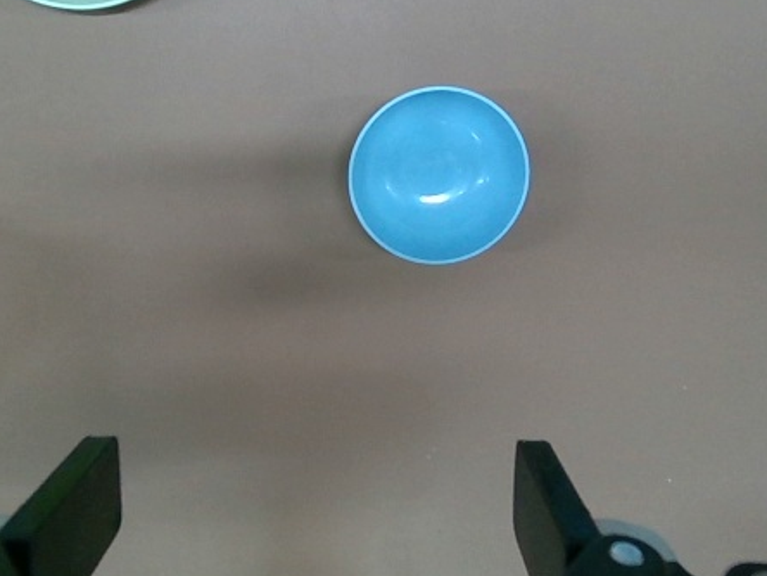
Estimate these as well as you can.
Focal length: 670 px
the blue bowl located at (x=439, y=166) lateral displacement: 7.1 centimetres to the right
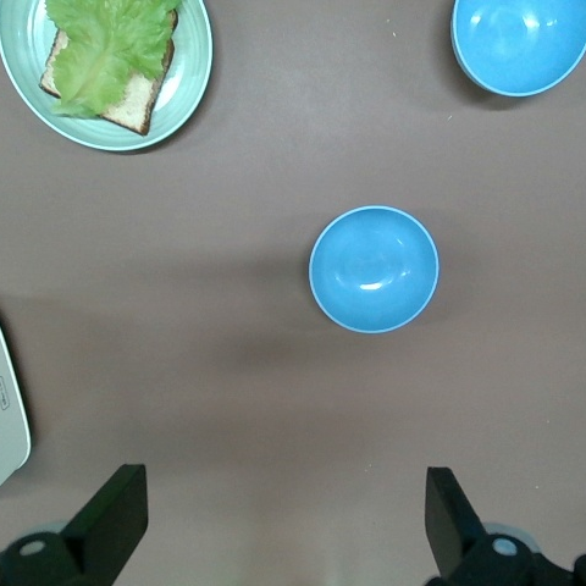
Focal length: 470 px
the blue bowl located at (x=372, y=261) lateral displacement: 7.0 centimetres to the right
